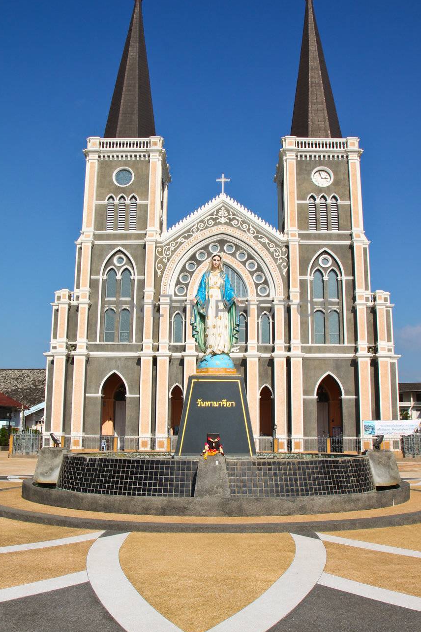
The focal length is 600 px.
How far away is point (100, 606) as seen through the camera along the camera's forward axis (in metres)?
5.98

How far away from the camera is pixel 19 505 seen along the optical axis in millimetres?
12231

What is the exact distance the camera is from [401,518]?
10.8m

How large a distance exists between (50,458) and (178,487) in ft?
12.0

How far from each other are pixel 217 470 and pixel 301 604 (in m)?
5.16

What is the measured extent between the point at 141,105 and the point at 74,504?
125 ft

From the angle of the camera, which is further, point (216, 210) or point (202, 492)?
point (216, 210)

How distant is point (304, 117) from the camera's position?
43.8m

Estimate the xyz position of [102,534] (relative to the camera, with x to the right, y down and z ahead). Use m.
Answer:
(-1.73, 3.48, 9.63)

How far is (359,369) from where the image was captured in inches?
1503

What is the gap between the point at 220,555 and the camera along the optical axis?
318 inches

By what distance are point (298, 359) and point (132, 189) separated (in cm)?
1671

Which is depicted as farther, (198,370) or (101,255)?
(101,255)

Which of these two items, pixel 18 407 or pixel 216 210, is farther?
pixel 18 407

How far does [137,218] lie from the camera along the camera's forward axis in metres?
41.8

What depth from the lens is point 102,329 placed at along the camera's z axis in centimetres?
4028

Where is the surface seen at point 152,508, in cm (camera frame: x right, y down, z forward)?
(-106, 354, 1109)

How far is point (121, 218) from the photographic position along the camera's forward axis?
137 feet

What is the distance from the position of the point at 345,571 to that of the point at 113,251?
35.6 metres

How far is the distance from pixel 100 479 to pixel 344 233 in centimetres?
3192

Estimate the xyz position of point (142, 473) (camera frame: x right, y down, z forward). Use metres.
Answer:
(-1.33, 3.07, 11.78)

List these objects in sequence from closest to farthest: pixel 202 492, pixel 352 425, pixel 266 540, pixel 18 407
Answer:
1. pixel 266 540
2. pixel 202 492
3. pixel 352 425
4. pixel 18 407

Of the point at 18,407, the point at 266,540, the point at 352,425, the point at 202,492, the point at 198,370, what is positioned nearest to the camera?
the point at 266,540
